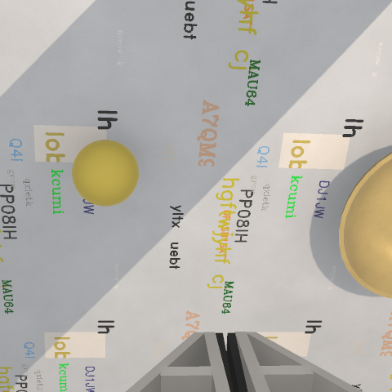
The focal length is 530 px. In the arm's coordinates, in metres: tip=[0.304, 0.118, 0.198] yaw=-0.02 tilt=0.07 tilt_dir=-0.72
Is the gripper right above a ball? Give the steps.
Ball: at (105, 172)
Going straight down, the gripper lands at: (154, 63)
Gap right in the picture: about -0.030 m
Gap up in the picture: about -0.054 m
Picture right, in the arm's axes = (cos(yaw), sin(yaw)) = (cos(-0.02), sin(-0.02)) = (1.000, -0.020)
Picture up, in the arm's axes = (-sin(yaw), cos(yaw)) = (0.020, 1.000)
Move = gap right * picture right + gap up * picture up = -0.030 * (1.000, -0.020) + (-0.054) * (0.020, 1.000) = (-0.031, -0.053) m
New position = tip + move = (0.304, 0.118) + (-0.031, -0.053) = (0.273, 0.065) m
Distance to move = sqrt((-0.031)^2 + (-0.053)^2) = 0.061 m
Lined up (within 0.02 m)? 0.061 >= 0.02, so no
